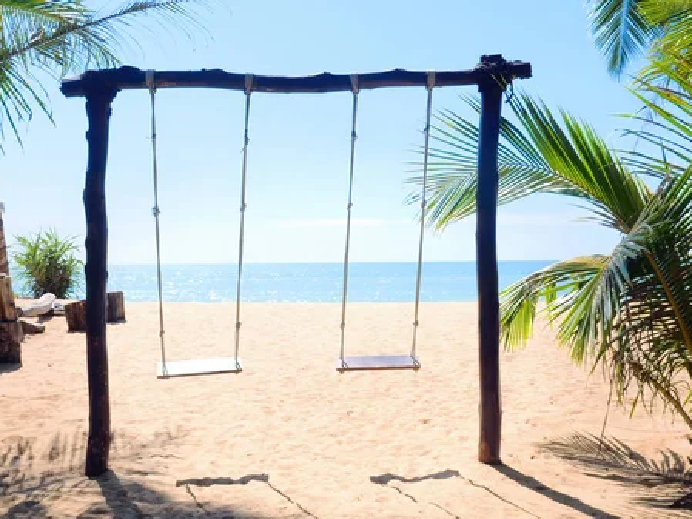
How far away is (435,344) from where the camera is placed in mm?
8644

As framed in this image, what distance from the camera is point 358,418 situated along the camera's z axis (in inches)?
210

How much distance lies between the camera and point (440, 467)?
13.8 ft

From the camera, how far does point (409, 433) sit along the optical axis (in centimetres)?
497

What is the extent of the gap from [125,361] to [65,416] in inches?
90.8

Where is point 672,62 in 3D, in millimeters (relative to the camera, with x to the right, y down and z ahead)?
(1647, -997, 3598)

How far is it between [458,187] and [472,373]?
3088 mm

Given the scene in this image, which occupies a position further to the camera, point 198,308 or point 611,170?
point 198,308

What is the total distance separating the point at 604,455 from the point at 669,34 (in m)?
2.60

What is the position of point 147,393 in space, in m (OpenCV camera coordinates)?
(-1.75, 1.18, 6.01)

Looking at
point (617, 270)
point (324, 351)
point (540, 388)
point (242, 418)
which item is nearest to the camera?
point (617, 270)

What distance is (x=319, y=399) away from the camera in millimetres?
5872

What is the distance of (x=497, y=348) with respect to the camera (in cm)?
415

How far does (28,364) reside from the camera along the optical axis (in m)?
6.85

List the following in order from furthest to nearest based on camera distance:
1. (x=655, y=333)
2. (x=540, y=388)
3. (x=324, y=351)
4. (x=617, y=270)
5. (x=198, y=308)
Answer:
(x=198, y=308)
(x=324, y=351)
(x=540, y=388)
(x=655, y=333)
(x=617, y=270)

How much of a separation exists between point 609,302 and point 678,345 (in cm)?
90

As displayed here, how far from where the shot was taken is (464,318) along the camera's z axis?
1102cm

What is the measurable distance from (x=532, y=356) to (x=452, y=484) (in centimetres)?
417

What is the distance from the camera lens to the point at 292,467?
4156 mm

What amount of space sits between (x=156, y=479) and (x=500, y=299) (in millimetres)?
2260

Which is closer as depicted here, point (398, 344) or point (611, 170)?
point (611, 170)

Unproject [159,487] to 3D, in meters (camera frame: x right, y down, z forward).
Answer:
(-1.01, 1.23, 3.70)

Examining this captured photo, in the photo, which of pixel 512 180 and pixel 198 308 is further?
pixel 198 308
